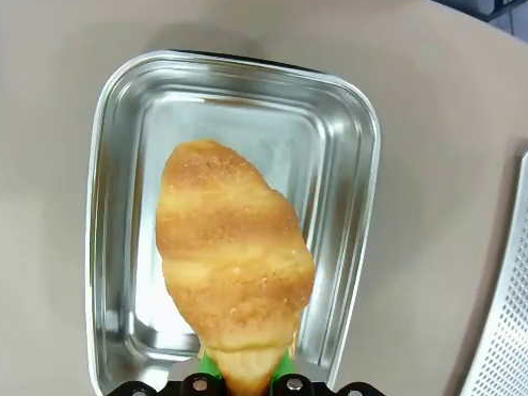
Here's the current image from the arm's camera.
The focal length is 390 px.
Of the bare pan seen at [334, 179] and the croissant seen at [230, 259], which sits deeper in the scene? the bare pan
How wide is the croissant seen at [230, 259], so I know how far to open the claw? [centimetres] 4.4 centimetres
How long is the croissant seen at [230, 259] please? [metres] 0.073 metres
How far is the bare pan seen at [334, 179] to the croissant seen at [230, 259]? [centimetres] 11.6 centimetres
